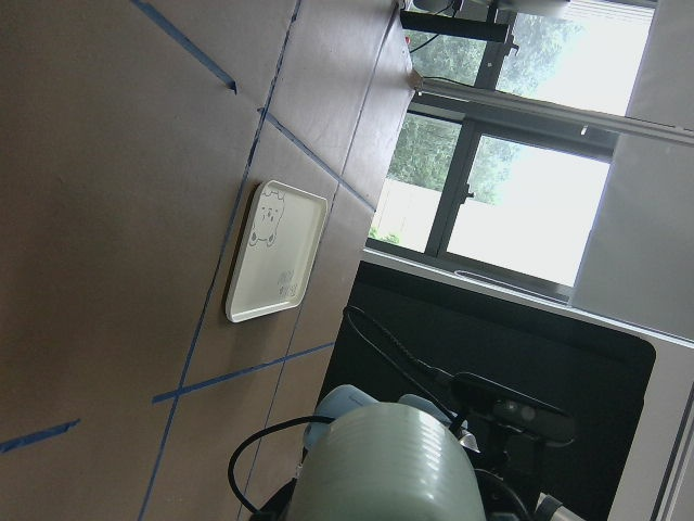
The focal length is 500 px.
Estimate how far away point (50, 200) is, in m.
0.399
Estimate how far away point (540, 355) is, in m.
2.084
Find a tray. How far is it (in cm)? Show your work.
Location: (285, 223)
Opposite edges: (260, 315), (294, 188)
Size in the image = √((294 − 260)² + (315 − 188)²) = 131 px
True size ≈ 22.3 cm
Distance from the camera = focal length × true size / size in the image = 500 × 22.3 / 131 = 85.1 cm
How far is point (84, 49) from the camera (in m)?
0.388
